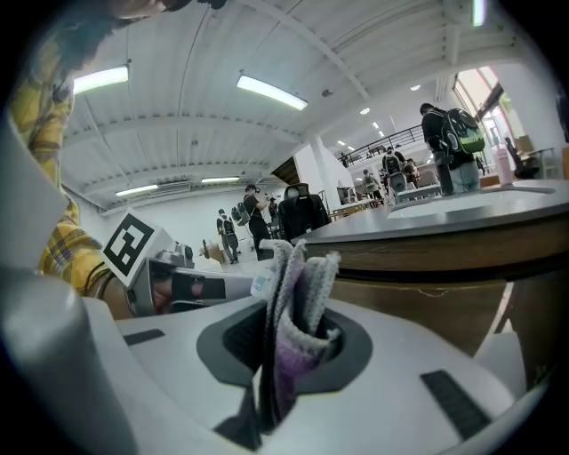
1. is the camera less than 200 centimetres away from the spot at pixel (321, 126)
no
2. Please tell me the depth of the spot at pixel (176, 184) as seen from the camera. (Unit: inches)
Looks like 128.1 inches.
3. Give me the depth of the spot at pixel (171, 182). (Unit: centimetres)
It's about 317.5 centimetres away.
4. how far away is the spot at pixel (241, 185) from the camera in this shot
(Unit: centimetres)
486.7 centimetres, roughly.
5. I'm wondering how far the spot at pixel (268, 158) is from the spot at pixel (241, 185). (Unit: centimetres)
Around 150.3 centimetres.
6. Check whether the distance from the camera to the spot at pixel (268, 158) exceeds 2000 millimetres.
yes
